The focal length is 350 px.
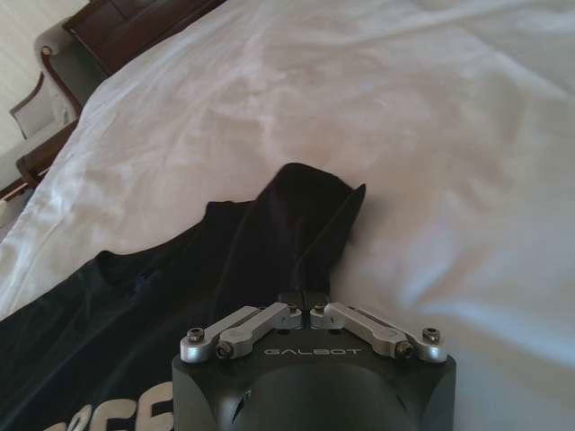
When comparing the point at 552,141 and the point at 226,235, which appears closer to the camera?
the point at 552,141

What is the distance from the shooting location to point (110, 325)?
13.47 inches

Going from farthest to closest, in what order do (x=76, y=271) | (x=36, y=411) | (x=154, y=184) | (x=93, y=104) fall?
(x=93, y=104) → (x=154, y=184) → (x=76, y=271) → (x=36, y=411)

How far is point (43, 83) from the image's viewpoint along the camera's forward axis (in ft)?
10.014

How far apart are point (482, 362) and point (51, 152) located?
5.792ft

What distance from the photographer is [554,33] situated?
29.8 cm

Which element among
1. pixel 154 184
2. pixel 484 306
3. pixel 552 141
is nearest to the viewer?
pixel 484 306

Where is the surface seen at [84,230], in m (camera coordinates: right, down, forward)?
(-0.295, 0.018, 0.520)

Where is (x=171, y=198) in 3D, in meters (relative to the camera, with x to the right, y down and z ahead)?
(-0.146, -0.025, 0.458)

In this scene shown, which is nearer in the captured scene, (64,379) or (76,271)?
(64,379)

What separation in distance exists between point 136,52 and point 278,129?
2671 millimetres

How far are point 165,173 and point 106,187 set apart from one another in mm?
158

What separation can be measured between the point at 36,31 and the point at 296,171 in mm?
3590

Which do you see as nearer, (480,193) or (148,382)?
(480,193)

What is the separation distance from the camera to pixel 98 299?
0.389 metres

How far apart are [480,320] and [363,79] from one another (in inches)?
12.48

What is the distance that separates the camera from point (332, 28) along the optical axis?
0.534 meters

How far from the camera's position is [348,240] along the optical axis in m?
0.275

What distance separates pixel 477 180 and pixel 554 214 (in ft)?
0.185

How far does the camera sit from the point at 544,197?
20.6 cm

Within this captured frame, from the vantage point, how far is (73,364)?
0.328 meters

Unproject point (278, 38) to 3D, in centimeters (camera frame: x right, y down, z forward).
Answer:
(-0.8, -31.2, 60.6)

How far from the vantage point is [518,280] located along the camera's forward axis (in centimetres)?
18.6
